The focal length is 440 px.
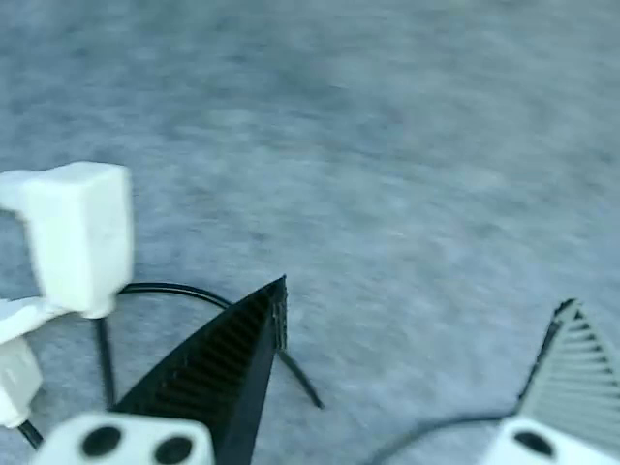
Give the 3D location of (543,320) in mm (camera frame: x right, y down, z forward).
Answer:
(98, 36, 184)

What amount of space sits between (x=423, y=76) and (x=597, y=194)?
0.079 metres

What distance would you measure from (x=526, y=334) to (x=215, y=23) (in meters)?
0.172

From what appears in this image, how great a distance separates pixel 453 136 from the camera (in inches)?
6.09

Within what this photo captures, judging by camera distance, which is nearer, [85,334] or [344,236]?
[344,236]

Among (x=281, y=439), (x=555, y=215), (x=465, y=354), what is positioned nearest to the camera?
(x=555, y=215)

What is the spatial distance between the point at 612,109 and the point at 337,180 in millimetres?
97

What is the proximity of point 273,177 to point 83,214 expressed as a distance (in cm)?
6.5

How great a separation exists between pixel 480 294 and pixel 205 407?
0.432 ft

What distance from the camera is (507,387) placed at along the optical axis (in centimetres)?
19.9

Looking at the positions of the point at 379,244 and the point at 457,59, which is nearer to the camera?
the point at 457,59

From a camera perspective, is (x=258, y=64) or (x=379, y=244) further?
(x=379, y=244)

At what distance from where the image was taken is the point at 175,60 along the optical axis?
0.147 m

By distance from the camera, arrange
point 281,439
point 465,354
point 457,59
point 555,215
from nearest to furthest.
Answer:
point 457,59
point 555,215
point 465,354
point 281,439

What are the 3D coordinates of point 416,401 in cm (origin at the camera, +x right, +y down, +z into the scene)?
(4.9, 7.8, 20.4)

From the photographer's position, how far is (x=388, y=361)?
0.195 metres

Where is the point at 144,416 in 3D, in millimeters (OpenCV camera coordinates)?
(-30, 33, 79)

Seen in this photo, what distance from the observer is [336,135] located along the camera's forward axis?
15.6cm

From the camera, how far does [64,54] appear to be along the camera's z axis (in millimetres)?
148

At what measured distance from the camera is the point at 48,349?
197 mm

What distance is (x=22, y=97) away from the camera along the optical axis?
153 mm

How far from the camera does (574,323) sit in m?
0.098

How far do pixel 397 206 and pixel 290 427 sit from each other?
0.122 m
